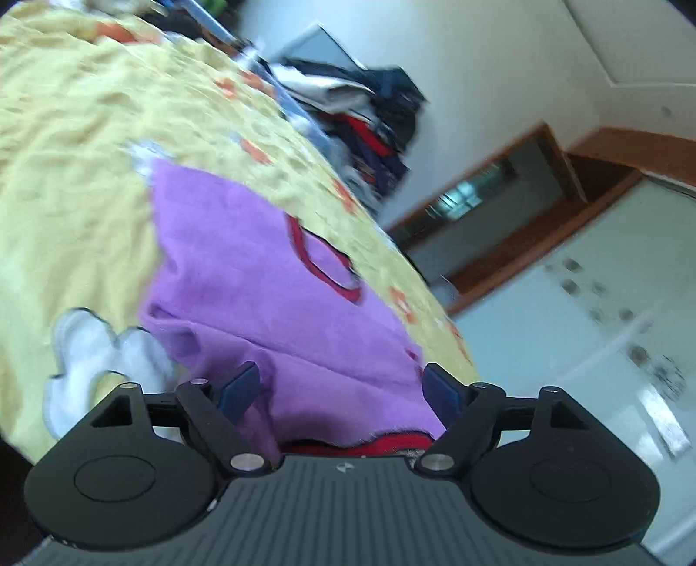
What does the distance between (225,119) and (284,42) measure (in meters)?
2.439

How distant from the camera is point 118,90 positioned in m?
0.232

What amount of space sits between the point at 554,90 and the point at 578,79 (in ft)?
1.042

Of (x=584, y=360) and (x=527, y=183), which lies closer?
(x=584, y=360)

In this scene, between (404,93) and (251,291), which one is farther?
(404,93)

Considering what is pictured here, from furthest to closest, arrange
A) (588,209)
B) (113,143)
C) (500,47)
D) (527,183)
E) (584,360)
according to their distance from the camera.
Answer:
(527,183) → (500,47) → (588,209) → (584,360) → (113,143)

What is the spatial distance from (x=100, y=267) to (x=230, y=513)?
0.189 metres

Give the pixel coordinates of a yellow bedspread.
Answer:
[73,144]

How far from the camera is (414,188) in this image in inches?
100.76

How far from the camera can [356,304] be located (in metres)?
0.467

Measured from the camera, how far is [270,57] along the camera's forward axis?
212.3 cm

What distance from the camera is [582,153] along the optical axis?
1.970 meters

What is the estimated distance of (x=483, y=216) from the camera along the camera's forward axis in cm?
302.4

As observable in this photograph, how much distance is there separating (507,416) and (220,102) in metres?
0.563

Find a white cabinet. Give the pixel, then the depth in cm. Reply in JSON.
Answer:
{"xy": [587, 330], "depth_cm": 104.9}

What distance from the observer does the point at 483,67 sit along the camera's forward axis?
1.964m

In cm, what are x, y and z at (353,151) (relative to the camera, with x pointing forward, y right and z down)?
(207.6, 7.0, -96.0)

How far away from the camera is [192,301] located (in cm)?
21.0

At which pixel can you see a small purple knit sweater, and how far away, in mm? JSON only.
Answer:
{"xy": [260, 278], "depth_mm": 297}

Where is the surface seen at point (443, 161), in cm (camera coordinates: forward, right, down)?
(241.7, 81.5, -107.0)
